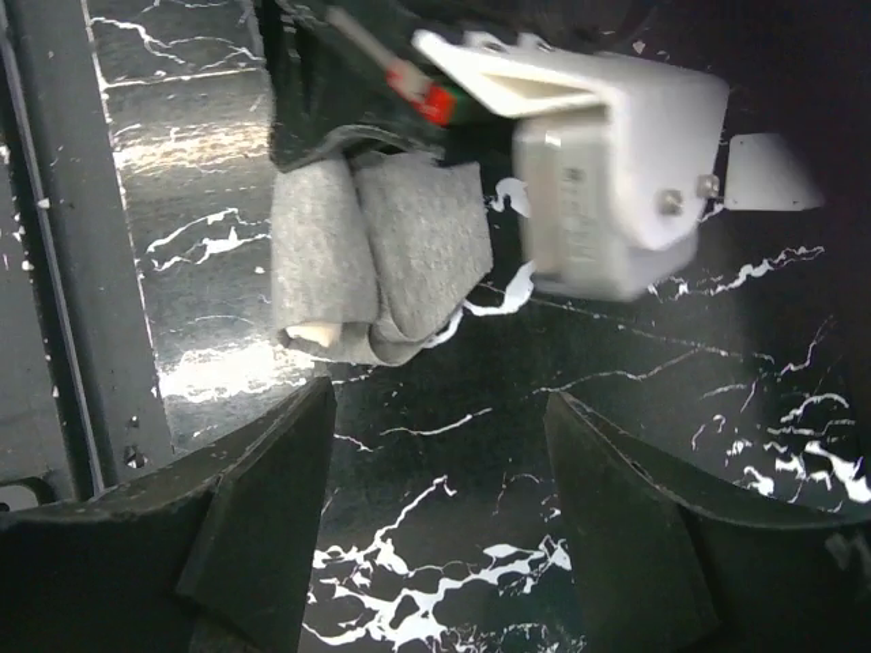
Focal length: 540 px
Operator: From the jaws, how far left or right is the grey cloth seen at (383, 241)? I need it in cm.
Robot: left: 2.5
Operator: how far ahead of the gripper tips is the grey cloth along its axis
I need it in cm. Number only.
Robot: 11.4
